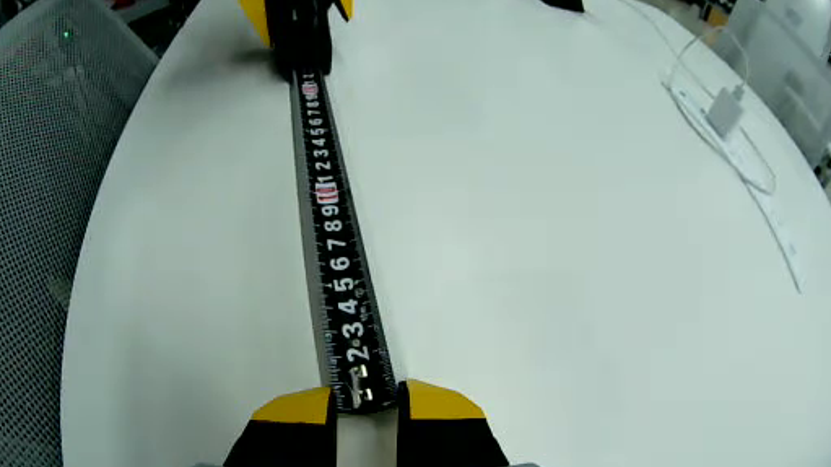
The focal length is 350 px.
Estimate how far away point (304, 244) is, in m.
0.166
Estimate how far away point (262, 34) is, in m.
0.246
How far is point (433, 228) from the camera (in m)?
0.173
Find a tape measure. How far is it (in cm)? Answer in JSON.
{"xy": [348, 322], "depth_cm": 13.2}
